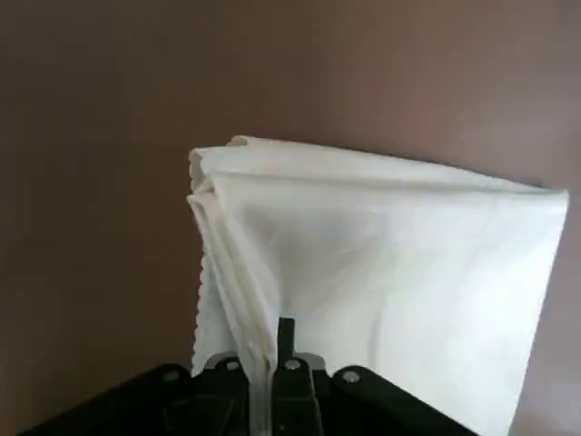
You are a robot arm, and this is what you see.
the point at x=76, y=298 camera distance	135 mm
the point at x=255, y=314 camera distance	146 mm
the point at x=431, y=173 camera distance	217 mm
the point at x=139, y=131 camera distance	136 mm
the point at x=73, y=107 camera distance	124 mm
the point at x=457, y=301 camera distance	242 mm
